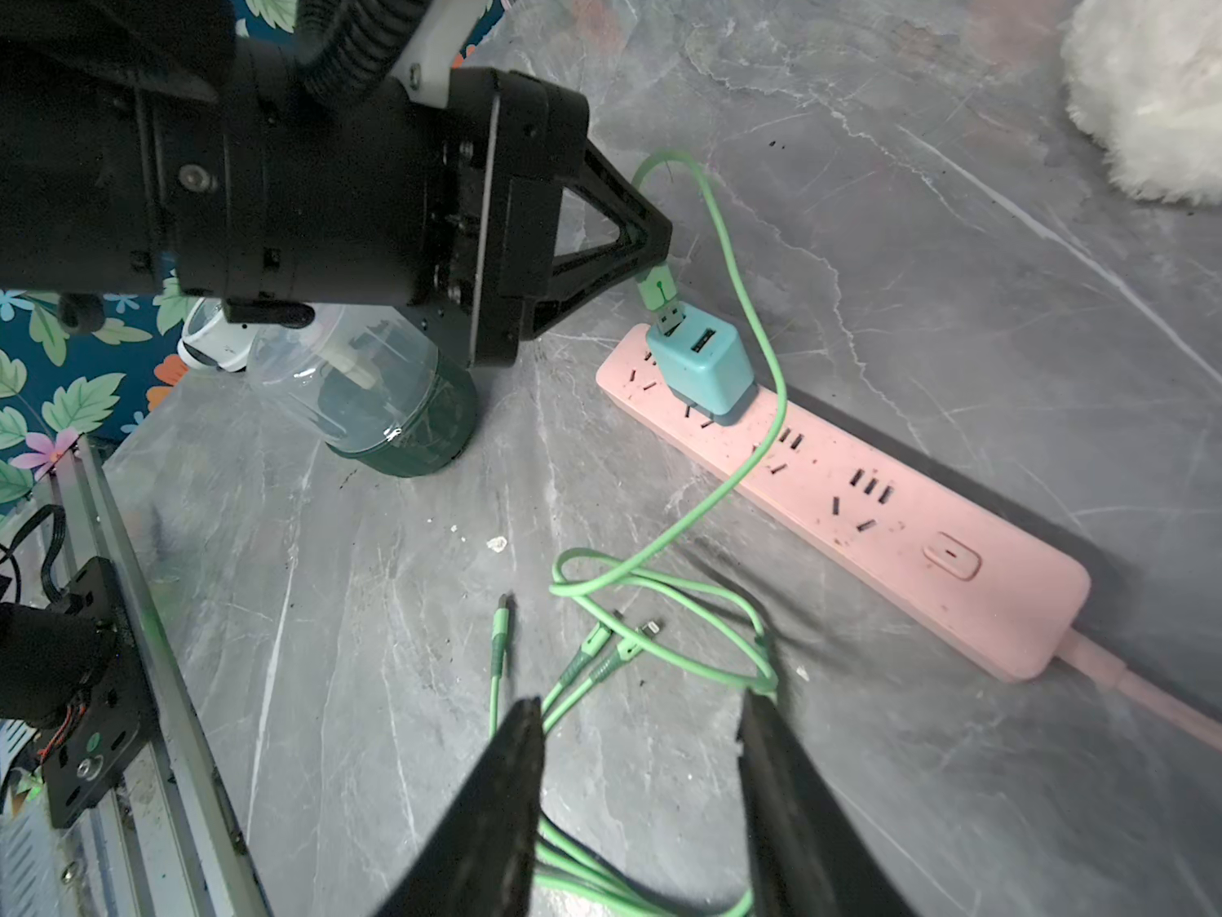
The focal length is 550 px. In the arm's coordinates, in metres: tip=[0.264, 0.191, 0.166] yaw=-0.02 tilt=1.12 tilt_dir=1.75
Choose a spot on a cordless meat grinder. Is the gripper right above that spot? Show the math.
Cordless meat grinder: pixel (384, 396)
Going straight down, the gripper lands at: (778, 786)
Error right in the picture ~ -0.175 m
Error up in the picture ~ 0.169 m
Picture right, in the arm's axes = (cos(yaw), sin(yaw)) = (cos(-0.02), sin(-0.02)) = (1.000, -0.020)
Picture up, in the arm's axes = (-sin(yaw), cos(yaw)) = (0.020, 1.000)
Move = error right * picture right + error up * picture up = -0.175 * (1.000, -0.020) + 0.169 * (0.020, 1.000) = (-0.172, 0.173) m
Target = tip + move = (0.264, 0.191) + (-0.172, 0.173) = (0.092, 0.364) m
Distance to move = sqrt((-0.172)**2 + 0.173**2) = 0.244 m
Lined up (within 0.02 m)? 0.244 >= 0.02, so no
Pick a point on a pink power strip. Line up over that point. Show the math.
Pink power strip: pixel (918, 530)
Going straight down, the gripper lands at: (778, 786)
Error right in the picture ~ 0.069 m
Error up in the picture ~ 0.073 m
Picture right, in the arm's axes = (cos(yaw), sin(yaw)) = (cos(-0.02), sin(-0.02)) = (1.000, -0.020)
Picture up, in the arm's axes = (-sin(yaw), cos(yaw)) = (0.020, 1.000)
Move = error right * picture right + error up * picture up = 0.069 * (1.000, -0.020) + 0.073 * (0.020, 1.000) = (0.070, 0.072) m
Target = tip + move = (0.264, 0.191) + (0.070, 0.072) = (0.334, 0.263) m
Distance to move = sqrt(0.070**2 + 0.072**2) = 0.100 m
Lined up already (within 0.02 m)? 0.100 >= 0.02, so no
